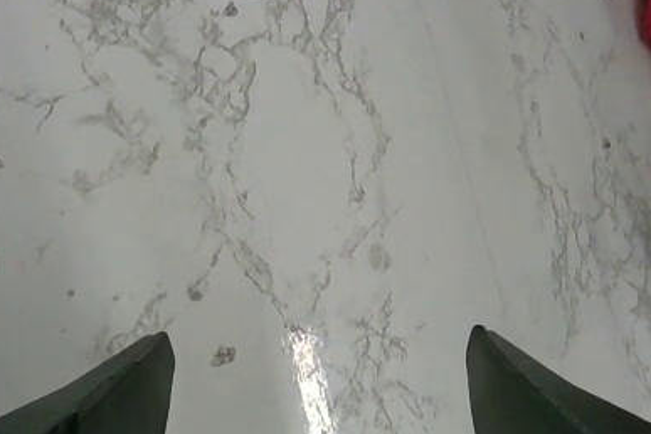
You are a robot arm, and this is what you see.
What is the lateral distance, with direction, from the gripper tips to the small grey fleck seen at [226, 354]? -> The off-center distance of the small grey fleck seen at [226, 354] from the gripper centerline is 0.034 m to the left.
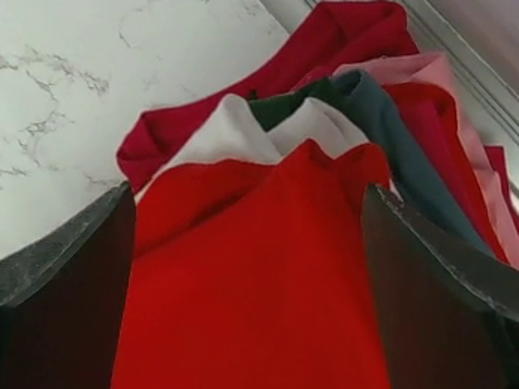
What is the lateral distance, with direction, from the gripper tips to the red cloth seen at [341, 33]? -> The off-center distance of the red cloth seen at [341, 33] from the gripper centerline is 0.059 m to the right.
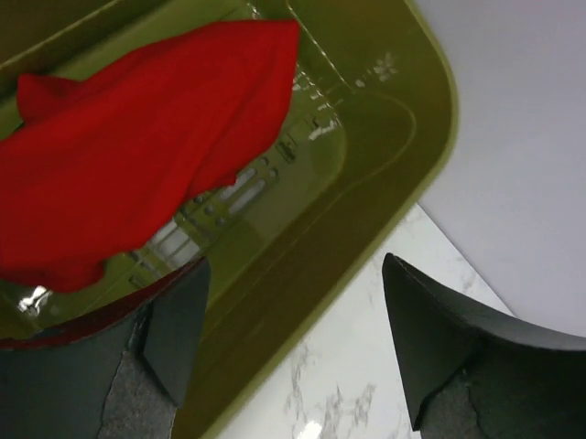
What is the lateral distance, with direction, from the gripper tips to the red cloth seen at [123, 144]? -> The off-center distance of the red cloth from the gripper centerline is 0.125 m to the left.
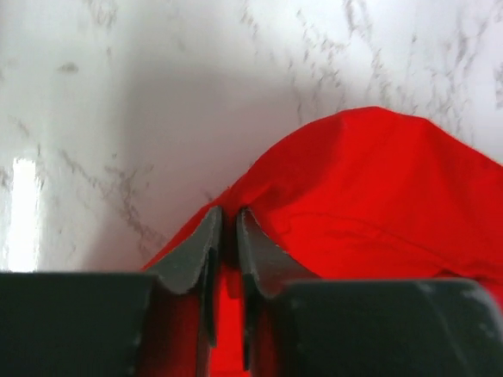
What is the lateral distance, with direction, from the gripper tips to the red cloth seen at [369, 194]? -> The off-center distance of the red cloth from the gripper centerline is 0.112 m to the right.
